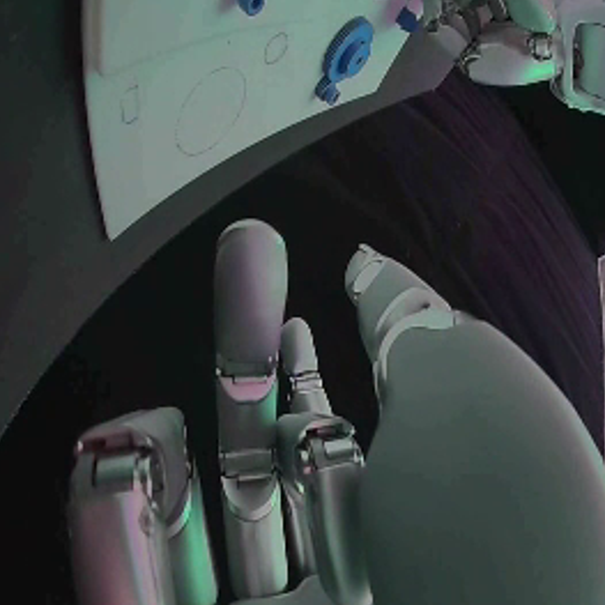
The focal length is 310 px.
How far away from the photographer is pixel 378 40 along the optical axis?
1.093ft

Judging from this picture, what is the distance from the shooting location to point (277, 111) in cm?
30.1

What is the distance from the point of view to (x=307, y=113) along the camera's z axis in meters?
0.349

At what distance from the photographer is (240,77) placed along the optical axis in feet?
0.744

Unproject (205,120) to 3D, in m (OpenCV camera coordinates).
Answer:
(-0.078, -0.113, 0.232)

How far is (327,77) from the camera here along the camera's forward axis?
0.302m

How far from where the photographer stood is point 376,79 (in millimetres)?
420

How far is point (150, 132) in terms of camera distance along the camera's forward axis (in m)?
0.196

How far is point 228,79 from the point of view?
219 millimetres

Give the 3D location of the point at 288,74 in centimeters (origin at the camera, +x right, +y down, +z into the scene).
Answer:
(-2.1, -16.7, 26.9)

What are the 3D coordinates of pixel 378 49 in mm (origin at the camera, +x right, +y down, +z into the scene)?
(78, -262, 351)

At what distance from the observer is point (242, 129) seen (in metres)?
0.279
